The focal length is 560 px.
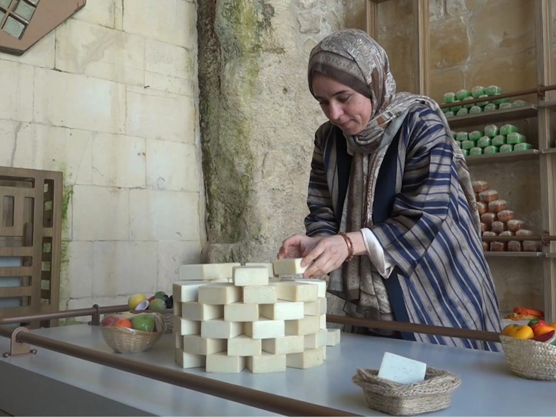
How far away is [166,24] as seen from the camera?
3.48 meters

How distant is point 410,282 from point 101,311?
39.2 inches

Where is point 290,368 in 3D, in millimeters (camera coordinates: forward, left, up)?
(1085, -24, -310)

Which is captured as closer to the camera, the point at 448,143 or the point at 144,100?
the point at 448,143

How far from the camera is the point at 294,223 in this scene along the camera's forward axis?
352cm

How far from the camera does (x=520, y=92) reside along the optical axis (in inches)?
143

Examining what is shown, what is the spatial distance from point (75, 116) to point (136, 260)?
865 mm

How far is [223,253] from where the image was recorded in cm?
340

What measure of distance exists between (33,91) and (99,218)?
0.74 metres

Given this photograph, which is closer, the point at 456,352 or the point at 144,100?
the point at 456,352

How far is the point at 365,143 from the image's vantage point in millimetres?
1649

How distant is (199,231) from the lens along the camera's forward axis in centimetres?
358

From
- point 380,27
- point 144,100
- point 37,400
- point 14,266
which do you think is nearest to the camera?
point 37,400

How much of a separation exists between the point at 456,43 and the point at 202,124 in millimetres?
2065

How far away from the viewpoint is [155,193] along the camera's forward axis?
3352 millimetres

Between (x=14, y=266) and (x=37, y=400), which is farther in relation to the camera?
(x=14, y=266)

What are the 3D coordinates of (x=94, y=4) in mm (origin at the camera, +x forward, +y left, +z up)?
(3132, 1019, 1134)

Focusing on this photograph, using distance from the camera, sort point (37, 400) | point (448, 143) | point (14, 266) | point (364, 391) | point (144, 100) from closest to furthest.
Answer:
point (364, 391) < point (37, 400) < point (448, 143) < point (14, 266) < point (144, 100)

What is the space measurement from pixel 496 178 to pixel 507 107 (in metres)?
0.53

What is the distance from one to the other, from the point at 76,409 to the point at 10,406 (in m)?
0.33

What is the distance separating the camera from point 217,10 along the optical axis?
3465 mm

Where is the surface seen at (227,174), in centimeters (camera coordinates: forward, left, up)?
(347, 31, 21)

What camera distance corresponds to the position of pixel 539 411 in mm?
783
